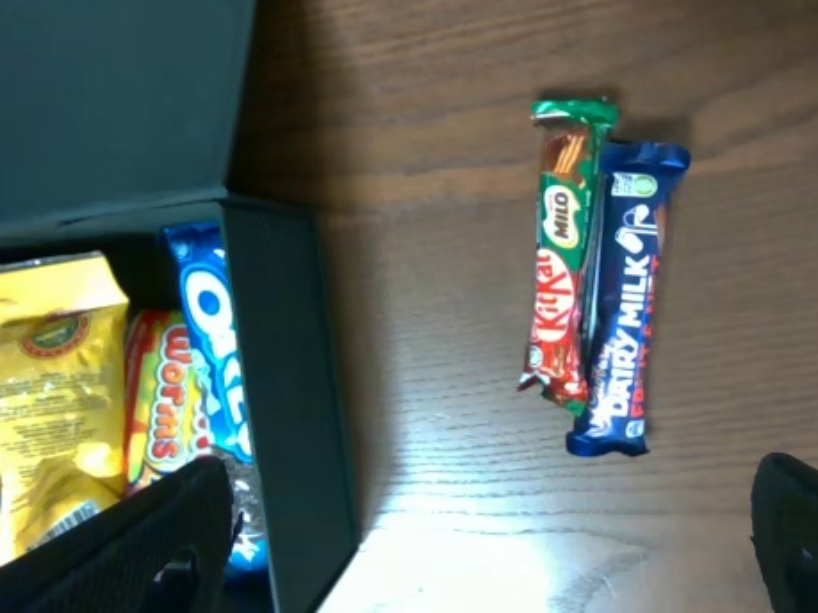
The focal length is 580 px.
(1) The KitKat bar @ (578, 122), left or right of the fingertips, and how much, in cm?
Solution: right: 4.1 centimetres
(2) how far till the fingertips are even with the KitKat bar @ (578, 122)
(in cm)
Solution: roughly 19.2 centimetres
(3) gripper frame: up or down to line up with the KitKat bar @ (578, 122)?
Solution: up
